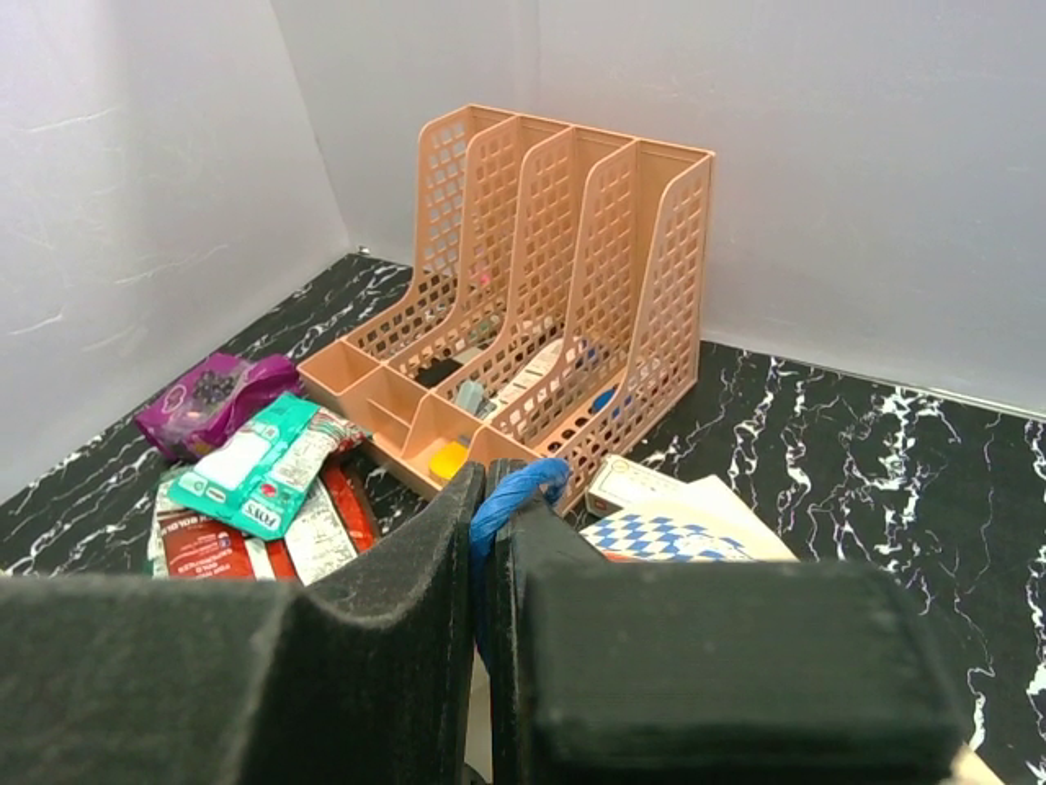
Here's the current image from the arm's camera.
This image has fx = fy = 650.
[request] Before I do anything, I need to know how wide the green snack packet near 252,483 is.
[reply] Roughly 14.3cm.
[request] How far away does the purple packet near 205,408 sit from the point where this was shot?
[reply] Looks like 71.2cm.
